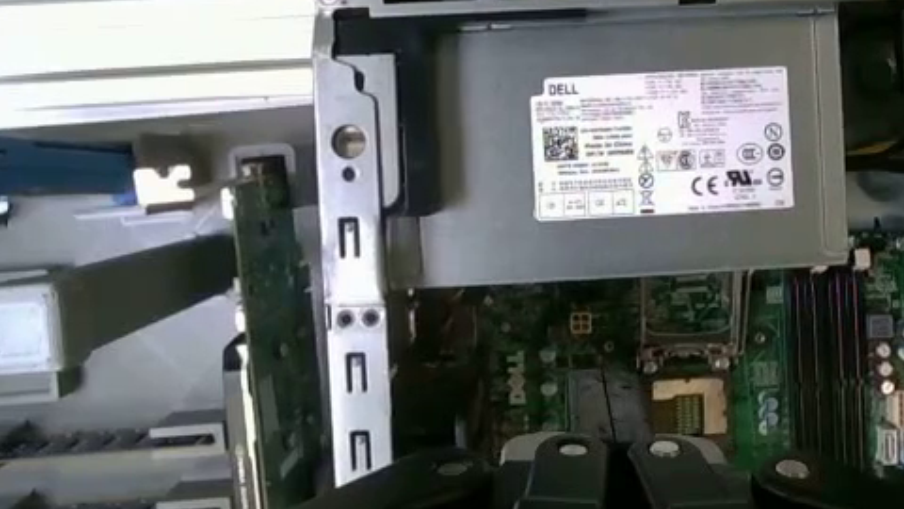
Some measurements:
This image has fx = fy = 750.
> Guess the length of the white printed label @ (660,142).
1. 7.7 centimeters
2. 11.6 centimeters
1. 7.7 centimeters
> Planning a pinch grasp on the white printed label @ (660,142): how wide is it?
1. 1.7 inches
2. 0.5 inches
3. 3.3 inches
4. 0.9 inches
1. 1.7 inches
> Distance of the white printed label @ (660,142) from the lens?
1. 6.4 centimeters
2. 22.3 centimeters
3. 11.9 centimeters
2. 22.3 centimeters
